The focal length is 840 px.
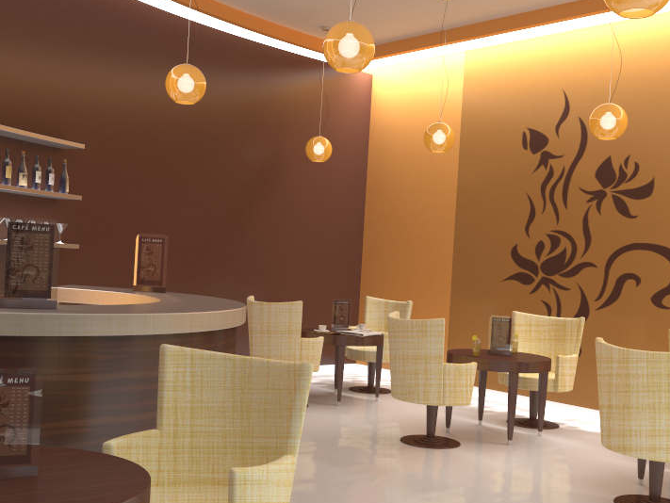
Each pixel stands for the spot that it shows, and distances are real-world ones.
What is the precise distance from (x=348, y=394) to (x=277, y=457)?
5.62 metres

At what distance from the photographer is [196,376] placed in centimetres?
344

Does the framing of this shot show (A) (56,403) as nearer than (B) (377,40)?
Yes

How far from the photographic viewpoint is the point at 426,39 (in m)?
9.43

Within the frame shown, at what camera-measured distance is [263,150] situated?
954 cm

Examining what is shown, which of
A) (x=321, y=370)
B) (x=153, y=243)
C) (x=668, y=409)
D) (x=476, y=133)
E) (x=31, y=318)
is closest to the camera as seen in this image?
(x=31, y=318)

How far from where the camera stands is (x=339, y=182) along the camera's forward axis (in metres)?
10.4

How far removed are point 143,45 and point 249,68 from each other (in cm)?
147

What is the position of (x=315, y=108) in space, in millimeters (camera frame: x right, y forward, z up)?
(-238, 10086, 1715)

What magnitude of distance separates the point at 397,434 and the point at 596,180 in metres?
3.31

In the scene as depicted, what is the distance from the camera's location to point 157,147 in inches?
331

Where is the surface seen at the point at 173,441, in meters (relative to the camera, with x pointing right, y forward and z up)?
(-0.65, 3.38, -0.77)

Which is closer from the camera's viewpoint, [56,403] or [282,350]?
[56,403]

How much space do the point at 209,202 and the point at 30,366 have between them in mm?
5457

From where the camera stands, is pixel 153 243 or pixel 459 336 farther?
pixel 459 336

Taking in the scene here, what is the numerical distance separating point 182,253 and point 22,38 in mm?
2734

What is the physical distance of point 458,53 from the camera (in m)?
9.64

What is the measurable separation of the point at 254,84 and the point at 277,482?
7.06 m

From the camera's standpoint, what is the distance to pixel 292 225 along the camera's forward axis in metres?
9.90

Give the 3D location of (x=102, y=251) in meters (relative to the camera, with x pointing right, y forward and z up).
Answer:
(-2.18, 7.86, 0.00)

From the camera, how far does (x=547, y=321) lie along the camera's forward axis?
7991mm

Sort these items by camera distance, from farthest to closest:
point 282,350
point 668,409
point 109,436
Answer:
point 282,350, point 668,409, point 109,436

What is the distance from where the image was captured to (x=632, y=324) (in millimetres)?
7838
